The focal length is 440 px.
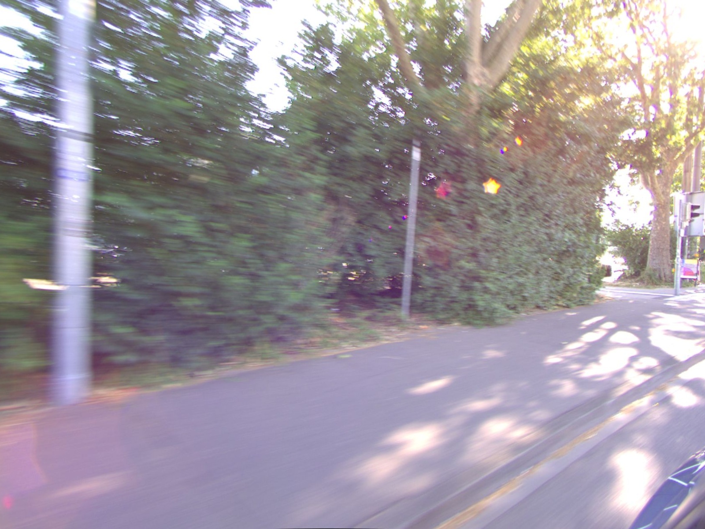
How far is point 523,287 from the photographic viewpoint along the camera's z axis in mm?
9253

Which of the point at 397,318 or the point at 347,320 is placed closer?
the point at 347,320

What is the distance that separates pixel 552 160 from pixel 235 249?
7.70 m

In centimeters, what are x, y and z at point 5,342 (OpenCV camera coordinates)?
(-335, 73, 406)

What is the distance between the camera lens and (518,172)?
846 cm

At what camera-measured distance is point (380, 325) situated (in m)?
7.00

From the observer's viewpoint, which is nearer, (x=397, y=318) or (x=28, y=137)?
(x=28, y=137)

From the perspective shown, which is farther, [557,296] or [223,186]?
[557,296]

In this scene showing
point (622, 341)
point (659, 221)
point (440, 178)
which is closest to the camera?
point (622, 341)

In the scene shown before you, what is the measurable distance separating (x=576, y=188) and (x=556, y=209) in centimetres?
75

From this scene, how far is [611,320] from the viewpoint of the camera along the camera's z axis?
28.1ft

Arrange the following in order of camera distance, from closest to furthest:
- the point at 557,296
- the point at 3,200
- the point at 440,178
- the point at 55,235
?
1. the point at 3,200
2. the point at 55,235
3. the point at 440,178
4. the point at 557,296

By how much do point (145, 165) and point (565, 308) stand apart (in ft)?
29.3

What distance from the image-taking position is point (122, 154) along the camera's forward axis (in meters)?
4.16

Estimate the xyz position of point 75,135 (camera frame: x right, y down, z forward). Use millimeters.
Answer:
(-2288, -1028, 3491)

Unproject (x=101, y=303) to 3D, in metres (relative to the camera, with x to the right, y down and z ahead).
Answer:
(-2.46, 0.37, 4.17)

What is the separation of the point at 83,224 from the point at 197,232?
55.9 inches

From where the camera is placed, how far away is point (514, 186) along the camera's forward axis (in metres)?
8.75

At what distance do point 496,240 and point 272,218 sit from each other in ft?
17.8

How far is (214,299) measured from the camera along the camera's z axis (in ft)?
16.1

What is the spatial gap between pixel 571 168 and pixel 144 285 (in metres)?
8.53

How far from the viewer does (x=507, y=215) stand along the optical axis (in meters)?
8.49

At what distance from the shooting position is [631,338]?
22.9ft
